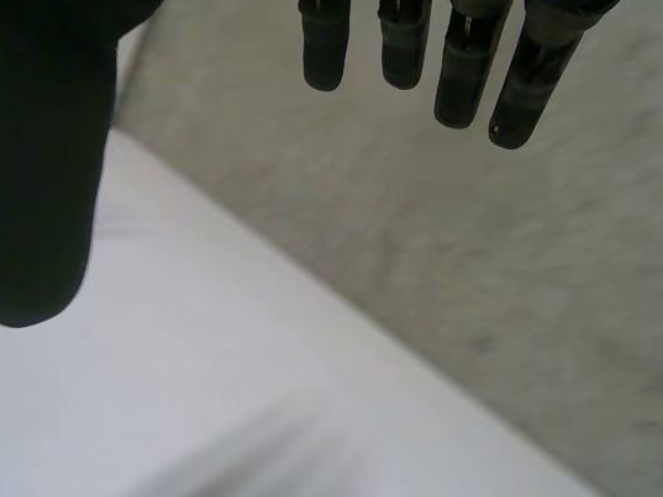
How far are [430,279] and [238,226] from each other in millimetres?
305

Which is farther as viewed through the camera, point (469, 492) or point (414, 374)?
point (414, 374)

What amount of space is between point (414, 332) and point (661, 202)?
0.335 m

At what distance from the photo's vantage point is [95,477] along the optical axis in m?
0.302

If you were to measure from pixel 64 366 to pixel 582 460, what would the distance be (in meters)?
0.603

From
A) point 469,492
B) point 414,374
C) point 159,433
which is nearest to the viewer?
point 159,433

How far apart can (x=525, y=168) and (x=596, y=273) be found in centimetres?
15.4

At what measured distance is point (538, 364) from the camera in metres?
0.631

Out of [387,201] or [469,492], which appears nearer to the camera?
[469,492]

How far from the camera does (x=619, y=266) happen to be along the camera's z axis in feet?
1.933

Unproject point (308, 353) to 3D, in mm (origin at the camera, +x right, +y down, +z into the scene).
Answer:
(-27, 120, 555)

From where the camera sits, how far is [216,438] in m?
0.380

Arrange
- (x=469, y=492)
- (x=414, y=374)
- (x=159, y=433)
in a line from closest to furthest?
(x=159, y=433) < (x=469, y=492) < (x=414, y=374)

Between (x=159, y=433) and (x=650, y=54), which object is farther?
(x=650, y=54)

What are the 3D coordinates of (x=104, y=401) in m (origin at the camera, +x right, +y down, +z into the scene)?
(-0.170, 0.114, 0.352)

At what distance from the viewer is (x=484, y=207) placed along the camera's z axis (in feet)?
2.133

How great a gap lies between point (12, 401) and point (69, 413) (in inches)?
1.47

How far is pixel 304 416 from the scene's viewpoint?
45.8cm

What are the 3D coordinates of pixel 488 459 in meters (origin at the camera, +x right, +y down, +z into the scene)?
(0.178, 0.240, 0.556)

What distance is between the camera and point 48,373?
350 millimetres

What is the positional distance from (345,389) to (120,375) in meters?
0.244

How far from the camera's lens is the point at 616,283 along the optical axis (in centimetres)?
59.0

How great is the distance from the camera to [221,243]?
2.227 feet
